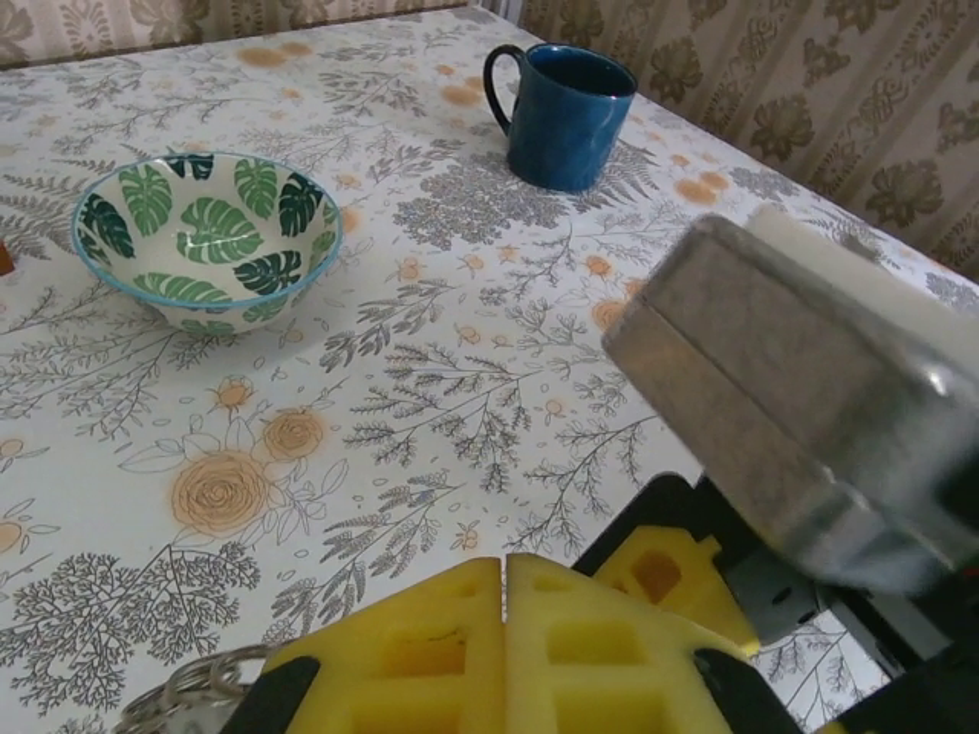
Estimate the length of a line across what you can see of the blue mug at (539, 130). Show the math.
True size: about 11.2 cm
Edge pixels: (521, 178), (572, 47)
Size in pixels = sqrt((572 - 521)^2 + (178 - 47)^2) = 141 px
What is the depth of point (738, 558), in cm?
11.8
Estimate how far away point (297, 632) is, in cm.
22.9
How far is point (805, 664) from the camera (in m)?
0.266
